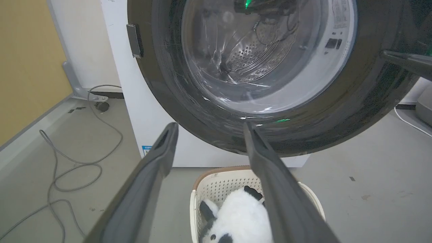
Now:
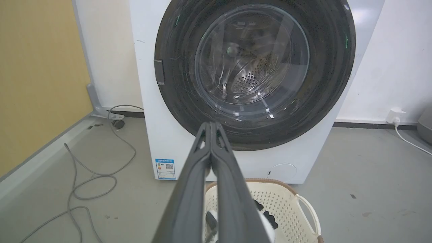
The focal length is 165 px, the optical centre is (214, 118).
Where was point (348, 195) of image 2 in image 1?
[347, 178]
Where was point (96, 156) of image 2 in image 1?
[78, 143]
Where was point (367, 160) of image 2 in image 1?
[365, 141]
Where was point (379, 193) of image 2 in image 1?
[378, 175]
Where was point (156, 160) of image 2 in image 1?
[142, 147]
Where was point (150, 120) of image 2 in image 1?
[131, 103]
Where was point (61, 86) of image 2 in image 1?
[31, 66]
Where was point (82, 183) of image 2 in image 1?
[63, 173]
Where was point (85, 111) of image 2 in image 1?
[63, 93]
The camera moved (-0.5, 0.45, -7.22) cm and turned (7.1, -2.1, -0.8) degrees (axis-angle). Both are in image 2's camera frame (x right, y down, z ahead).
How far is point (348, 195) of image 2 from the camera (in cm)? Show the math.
In image 1: (347, 178)
Lens distortion: too large to triangulate
Depth ≈ 65.9 cm
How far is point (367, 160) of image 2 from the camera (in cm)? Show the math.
In image 1: (365, 141)
Lens distortion: too large to triangulate
Depth ≈ 84.4 cm
